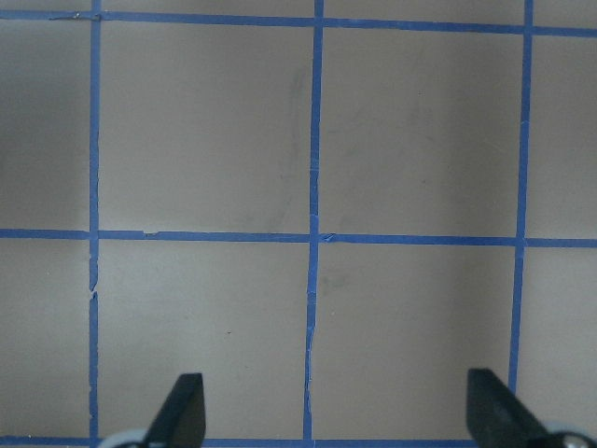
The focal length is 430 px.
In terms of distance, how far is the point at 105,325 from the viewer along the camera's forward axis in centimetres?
48.2

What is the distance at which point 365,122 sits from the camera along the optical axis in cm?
47.9

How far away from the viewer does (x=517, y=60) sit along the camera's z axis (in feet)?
1.577

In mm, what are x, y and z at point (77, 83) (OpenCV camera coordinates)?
(-240, -153, 467)

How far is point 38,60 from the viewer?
464 mm

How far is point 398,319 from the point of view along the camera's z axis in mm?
493

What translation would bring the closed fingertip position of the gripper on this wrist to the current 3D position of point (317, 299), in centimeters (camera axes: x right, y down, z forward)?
(0.8, 2.5, 32.8)

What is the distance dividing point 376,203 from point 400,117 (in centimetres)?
9.9

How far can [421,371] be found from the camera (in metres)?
0.497

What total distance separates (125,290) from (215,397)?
0.157 meters

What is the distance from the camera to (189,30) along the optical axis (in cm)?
46.8

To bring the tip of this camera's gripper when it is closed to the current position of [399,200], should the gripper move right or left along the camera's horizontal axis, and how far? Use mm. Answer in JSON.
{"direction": "right", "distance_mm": 100}

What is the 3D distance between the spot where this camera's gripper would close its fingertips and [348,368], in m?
0.352

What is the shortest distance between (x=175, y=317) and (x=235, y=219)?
12.9 centimetres

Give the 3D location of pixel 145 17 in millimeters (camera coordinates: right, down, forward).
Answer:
(-166, -225, 466)

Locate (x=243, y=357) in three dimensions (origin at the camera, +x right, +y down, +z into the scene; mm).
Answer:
(-63, 149, 489)

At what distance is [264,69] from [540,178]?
333 millimetres

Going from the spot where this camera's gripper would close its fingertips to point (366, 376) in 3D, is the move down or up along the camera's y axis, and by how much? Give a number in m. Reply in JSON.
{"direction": "down", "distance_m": 0.115}

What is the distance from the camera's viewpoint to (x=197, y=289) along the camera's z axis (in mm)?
483

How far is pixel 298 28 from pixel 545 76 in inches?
11.01

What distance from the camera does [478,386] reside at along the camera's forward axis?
0.135 meters

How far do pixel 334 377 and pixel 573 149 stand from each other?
0.374 m
